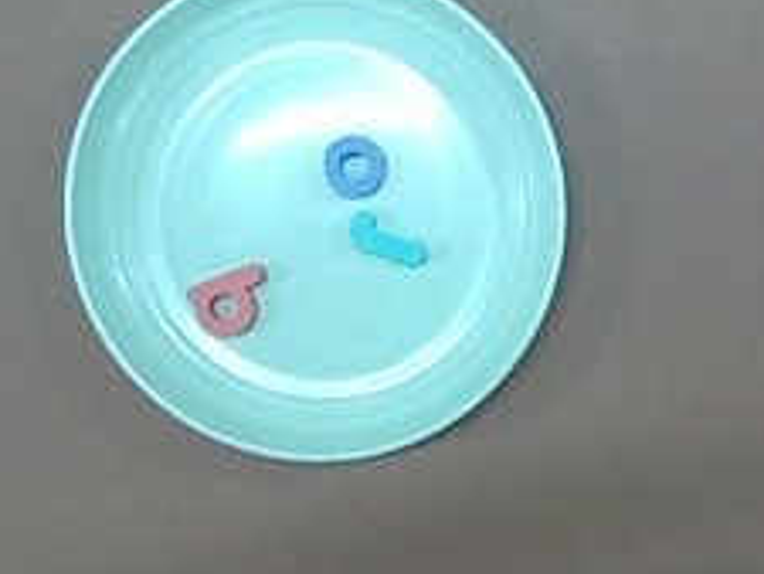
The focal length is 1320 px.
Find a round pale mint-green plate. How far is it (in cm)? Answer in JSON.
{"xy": [215, 117], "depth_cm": 53.1}
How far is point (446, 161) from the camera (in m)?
0.535
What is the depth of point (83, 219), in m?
0.519
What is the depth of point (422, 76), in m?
0.530
